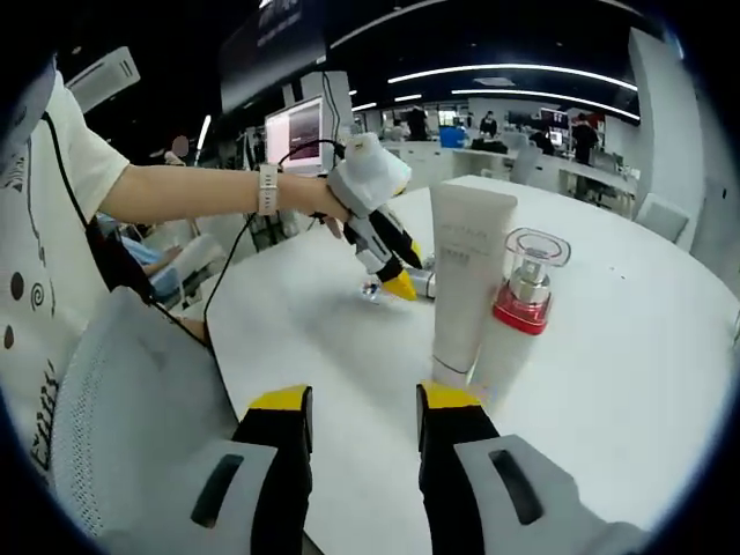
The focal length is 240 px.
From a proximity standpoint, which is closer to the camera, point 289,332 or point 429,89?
point 289,332

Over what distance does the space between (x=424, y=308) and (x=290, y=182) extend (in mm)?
234

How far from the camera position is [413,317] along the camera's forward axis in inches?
12.45

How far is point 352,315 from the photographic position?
33.8 cm

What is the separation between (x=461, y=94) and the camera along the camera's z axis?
386.9cm

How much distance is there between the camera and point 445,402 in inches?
3.48

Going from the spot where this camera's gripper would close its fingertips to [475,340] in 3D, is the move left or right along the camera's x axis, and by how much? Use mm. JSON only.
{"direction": "right", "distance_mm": 74}

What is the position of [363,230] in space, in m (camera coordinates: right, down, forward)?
(-0.003, -0.052, 0.265)

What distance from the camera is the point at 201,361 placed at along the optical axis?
0.26m

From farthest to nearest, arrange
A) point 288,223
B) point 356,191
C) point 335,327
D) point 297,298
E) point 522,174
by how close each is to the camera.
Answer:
point 288,223
point 522,174
point 297,298
point 335,327
point 356,191

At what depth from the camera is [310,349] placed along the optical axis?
0.961ft

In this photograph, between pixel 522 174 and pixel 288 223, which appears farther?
pixel 288 223

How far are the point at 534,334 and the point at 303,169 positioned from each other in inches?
29.29

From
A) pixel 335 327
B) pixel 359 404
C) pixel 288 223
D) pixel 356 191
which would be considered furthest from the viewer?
pixel 288 223

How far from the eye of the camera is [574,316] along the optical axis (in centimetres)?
25.5

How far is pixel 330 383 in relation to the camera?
247mm

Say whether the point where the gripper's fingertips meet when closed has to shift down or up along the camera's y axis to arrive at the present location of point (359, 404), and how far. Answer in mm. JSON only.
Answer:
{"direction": "down", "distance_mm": 70}

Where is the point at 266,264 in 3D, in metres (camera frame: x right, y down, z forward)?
(-0.220, -0.031, 0.513)

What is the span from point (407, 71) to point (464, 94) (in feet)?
4.29

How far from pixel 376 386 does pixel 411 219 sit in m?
0.47

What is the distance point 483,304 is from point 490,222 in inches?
2.27

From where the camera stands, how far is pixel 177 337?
247 mm

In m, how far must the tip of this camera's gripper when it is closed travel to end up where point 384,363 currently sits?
0.14

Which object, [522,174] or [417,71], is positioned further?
[417,71]

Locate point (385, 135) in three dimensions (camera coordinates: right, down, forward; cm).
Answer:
(35.9, -260.0, 393.0)

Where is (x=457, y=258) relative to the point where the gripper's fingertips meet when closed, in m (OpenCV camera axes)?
(0.050, -0.069, 0.029)

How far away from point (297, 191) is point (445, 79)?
18.758 ft
